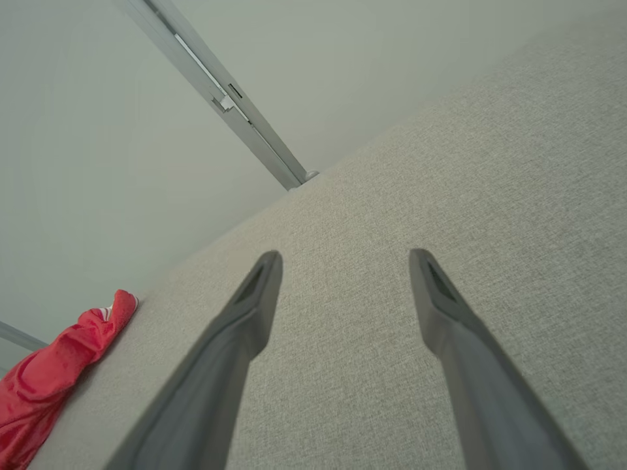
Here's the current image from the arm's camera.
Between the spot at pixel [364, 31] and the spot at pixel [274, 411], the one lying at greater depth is the spot at pixel [364, 31].
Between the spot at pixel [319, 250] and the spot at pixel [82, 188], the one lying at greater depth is the spot at pixel [82, 188].
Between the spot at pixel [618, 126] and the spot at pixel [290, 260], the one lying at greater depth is the spot at pixel [290, 260].
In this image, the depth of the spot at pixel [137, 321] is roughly 472 mm.
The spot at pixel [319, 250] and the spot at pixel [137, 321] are 323 mm apart.
